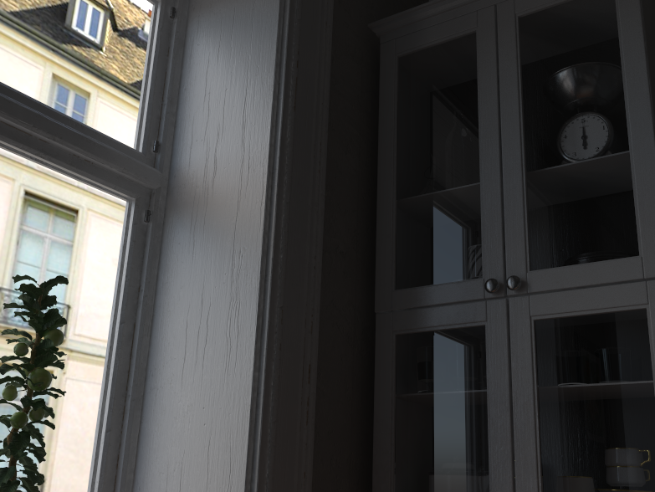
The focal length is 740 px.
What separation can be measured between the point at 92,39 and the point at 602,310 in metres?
5.97

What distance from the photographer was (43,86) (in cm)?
617

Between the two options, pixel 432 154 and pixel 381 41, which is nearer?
pixel 432 154

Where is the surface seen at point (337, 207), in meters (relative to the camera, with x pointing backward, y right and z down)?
(-2.16, 0.03, -0.11)

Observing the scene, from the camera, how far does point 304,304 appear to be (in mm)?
1904

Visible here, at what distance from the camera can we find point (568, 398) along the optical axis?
175 centimetres

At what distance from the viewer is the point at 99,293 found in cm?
631

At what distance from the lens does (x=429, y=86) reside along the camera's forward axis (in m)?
2.26

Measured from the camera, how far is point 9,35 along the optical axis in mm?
5986

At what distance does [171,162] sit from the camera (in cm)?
215

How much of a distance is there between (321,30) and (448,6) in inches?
16.3

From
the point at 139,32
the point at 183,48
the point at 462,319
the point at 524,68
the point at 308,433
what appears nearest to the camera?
the point at 308,433

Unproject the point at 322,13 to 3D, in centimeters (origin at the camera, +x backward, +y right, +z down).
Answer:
(-221, -1, -69)

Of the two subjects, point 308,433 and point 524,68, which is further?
point 524,68

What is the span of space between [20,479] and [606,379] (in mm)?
1307

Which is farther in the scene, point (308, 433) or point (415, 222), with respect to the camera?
point (415, 222)

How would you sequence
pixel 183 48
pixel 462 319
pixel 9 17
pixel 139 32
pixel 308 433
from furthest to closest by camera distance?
pixel 139 32 > pixel 9 17 > pixel 183 48 > pixel 462 319 > pixel 308 433

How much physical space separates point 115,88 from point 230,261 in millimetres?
5398

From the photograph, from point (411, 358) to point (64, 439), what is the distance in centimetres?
458

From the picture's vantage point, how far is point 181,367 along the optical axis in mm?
1883

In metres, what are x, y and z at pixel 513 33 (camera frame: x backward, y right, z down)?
(-2.13, 0.54, -0.61)

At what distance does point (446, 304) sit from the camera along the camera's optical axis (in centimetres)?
201

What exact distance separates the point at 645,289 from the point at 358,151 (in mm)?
970
